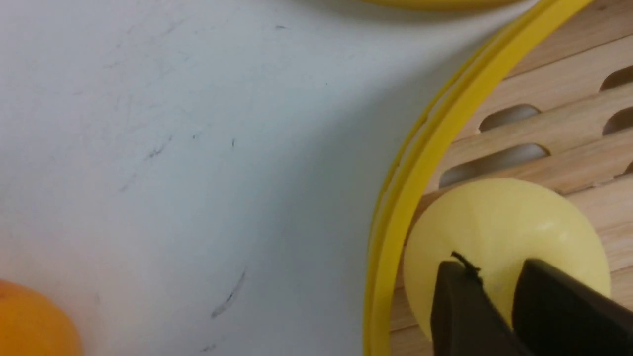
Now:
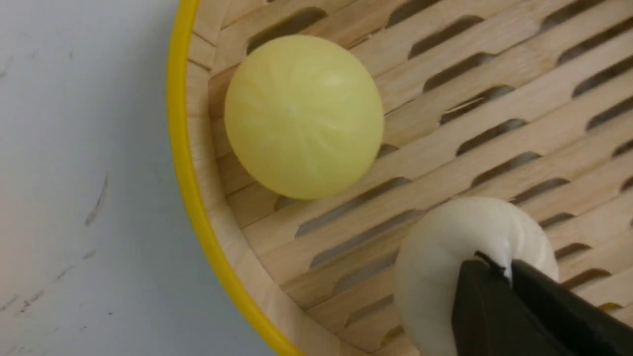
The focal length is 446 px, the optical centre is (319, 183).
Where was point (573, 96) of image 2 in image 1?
out of view
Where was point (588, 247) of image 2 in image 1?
out of view
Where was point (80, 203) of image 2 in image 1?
[211, 294]
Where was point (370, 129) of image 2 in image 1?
hidden
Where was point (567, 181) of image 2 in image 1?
out of view
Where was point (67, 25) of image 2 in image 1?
[234, 105]
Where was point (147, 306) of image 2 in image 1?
out of view
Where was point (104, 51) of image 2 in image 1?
[269, 138]
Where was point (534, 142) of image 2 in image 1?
out of view
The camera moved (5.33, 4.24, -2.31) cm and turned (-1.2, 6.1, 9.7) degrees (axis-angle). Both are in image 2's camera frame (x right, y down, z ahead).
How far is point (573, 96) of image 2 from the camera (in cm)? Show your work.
Match in image 1: out of view, so can't triangulate
Estimated depth: about 17.9 cm
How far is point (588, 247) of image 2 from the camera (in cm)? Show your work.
Match in image 1: out of view, so can't triangulate
Estimated depth: about 18.0 cm
